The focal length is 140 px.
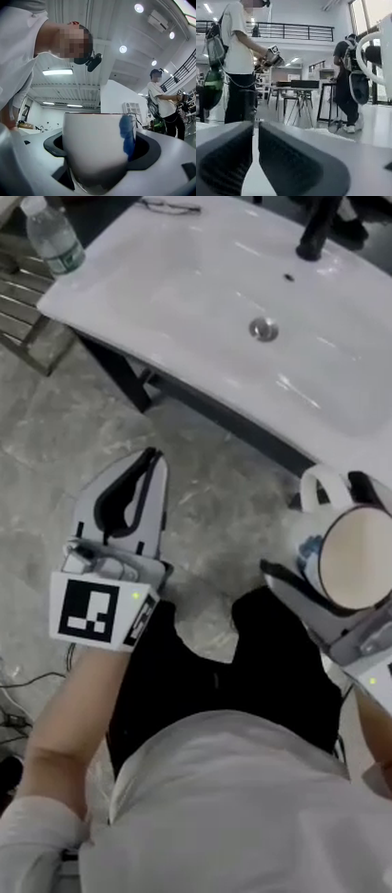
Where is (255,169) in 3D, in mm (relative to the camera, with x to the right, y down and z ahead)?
(-77, 163, 316)

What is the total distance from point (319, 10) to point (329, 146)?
686.2 centimetres

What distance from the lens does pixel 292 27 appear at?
544.1 centimetres

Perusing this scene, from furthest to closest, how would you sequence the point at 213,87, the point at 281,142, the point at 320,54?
the point at 320,54 → the point at 213,87 → the point at 281,142

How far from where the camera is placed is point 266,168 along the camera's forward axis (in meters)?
0.115

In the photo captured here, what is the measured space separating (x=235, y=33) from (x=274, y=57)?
0.371m

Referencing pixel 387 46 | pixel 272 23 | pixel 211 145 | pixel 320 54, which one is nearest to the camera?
pixel 211 145

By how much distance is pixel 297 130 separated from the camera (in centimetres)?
10.6

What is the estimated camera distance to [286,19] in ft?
17.798

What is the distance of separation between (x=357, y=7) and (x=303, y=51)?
2.775m

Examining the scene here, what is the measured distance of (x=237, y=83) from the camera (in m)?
1.028

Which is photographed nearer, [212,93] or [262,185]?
[262,185]

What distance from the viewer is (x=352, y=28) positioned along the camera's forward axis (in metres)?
5.178

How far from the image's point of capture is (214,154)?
0.070 m

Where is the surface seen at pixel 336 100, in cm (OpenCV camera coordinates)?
(64.9, 4.8, 231.2)

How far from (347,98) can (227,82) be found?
1645 millimetres

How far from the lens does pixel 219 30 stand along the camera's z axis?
3.103ft

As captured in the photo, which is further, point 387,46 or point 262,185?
point 262,185

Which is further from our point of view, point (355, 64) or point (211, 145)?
point (355, 64)

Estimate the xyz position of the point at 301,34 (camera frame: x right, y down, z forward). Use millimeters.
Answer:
(377, -2543, 5583)

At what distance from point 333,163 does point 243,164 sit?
6.6 cm

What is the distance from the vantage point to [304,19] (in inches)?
219.84

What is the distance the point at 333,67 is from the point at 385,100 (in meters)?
2.848
